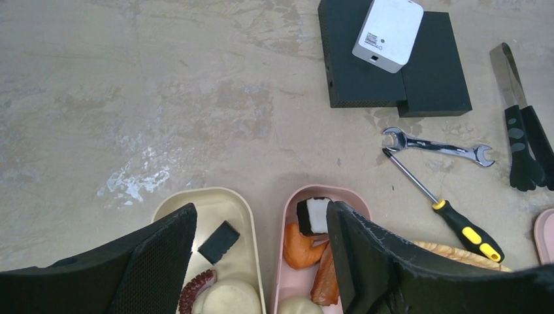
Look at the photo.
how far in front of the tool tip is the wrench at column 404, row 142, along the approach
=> Roughly 191 mm.
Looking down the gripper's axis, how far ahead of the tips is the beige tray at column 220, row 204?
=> Roughly 98 mm.
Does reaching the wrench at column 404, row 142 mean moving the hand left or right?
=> Right.
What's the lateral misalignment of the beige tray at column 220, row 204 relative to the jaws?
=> 63 mm left.
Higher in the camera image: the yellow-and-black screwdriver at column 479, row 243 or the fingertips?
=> The fingertips.
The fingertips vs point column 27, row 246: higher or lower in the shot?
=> Higher.
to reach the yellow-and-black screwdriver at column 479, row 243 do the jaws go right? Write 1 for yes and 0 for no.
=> 1
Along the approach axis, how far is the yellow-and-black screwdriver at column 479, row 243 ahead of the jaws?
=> Roughly 70 mm.
